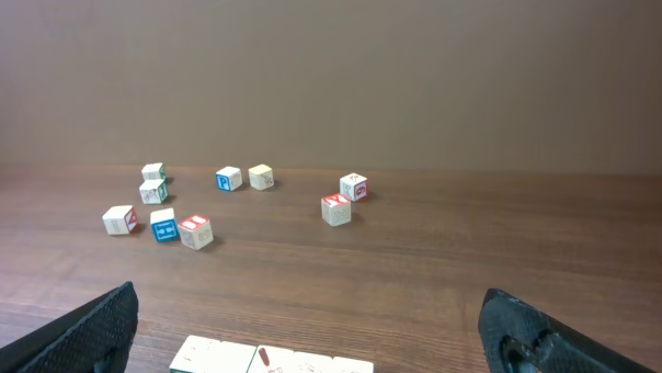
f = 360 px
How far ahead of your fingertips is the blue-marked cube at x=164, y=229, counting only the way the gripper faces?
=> 31.9 centimeters
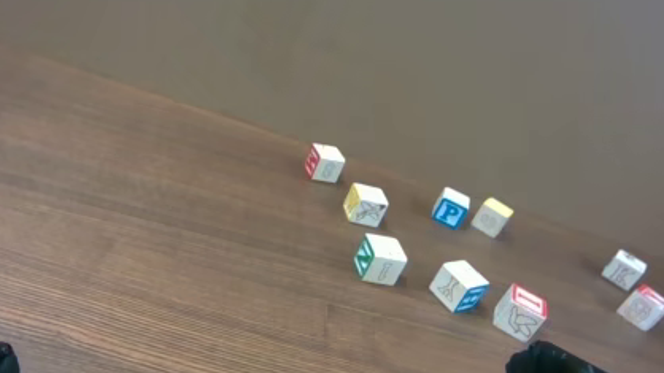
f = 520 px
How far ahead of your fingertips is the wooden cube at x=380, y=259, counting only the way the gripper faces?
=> 27.9 centimeters
